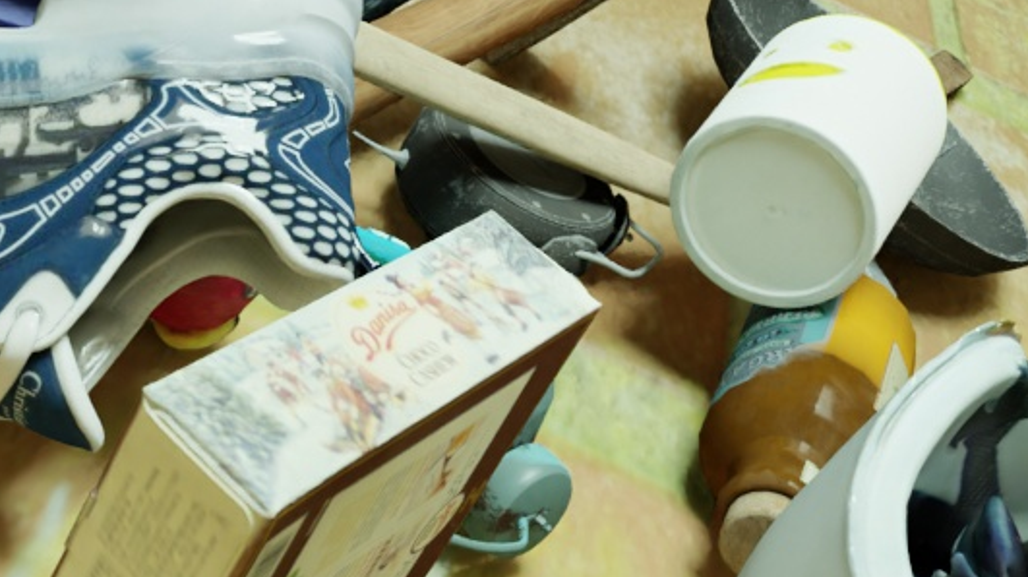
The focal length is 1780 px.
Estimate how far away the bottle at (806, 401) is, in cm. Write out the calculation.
Endpoints: (906, 308), (711, 529)
Actual size ≈ 10.8 cm
Apparent size = √((906 − 711)² + (529 − 308)²) = 295 px
Depth = focal length × actual size ÷ apparent size = 1780 × 10.8 ÷ 295 = 65.2 cm
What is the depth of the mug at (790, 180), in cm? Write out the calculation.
Endpoints: (908, 38), (713, 283)
Actual size ≈ 12.2 cm
Apparent size = √((908 − 713)² + (283 − 38)²) = 313 px
Depth = focal length × actual size ÷ apparent size = 1780 × 12.2 ÷ 313 = 69.4 cm
